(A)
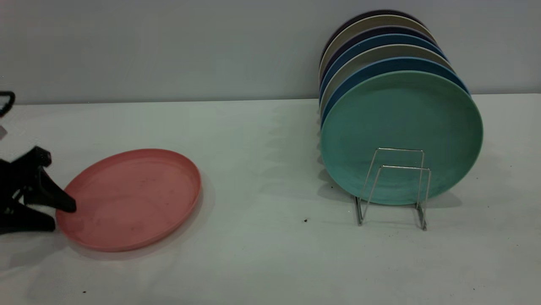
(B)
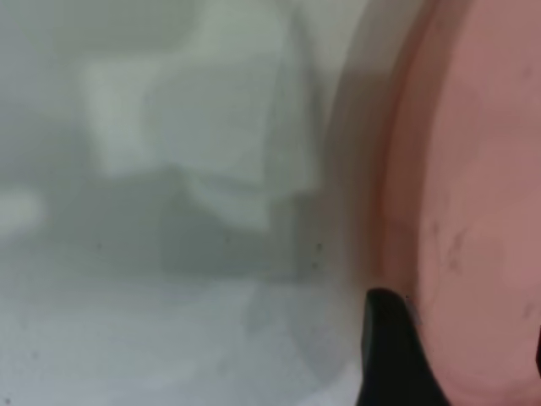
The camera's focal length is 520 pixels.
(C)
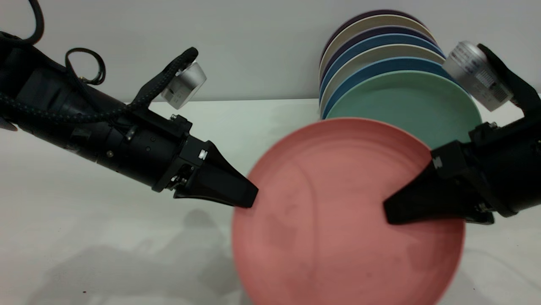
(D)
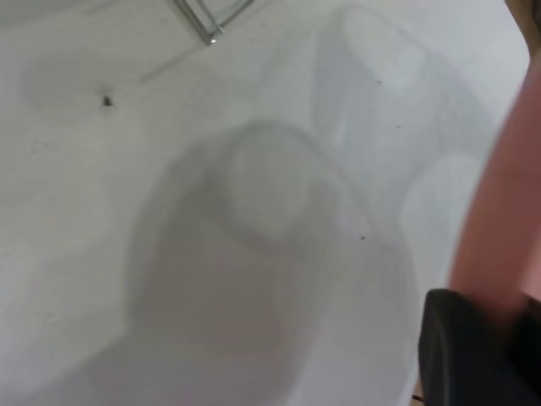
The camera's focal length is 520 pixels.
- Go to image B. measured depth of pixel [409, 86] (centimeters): 13.6
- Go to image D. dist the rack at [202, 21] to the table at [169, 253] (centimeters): 12.3
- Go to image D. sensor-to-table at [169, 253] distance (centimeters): 22.6
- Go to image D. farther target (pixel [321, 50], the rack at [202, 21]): pixel [321, 50]
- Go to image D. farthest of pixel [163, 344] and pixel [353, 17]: pixel [353, 17]
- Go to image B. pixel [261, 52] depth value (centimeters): 11.4
